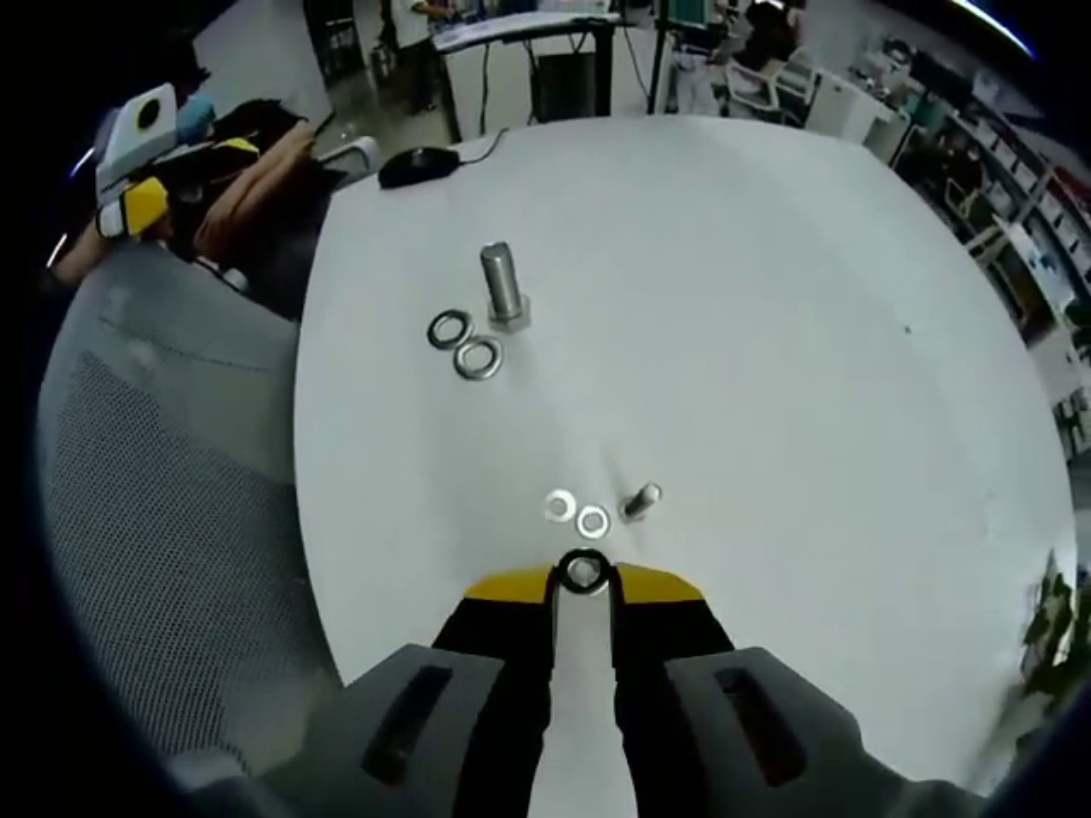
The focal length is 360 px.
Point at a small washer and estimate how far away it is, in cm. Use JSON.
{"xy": [461, 316], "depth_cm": 26.5}
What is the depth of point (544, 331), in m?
0.259
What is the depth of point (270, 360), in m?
0.244
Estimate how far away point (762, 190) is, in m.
0.349
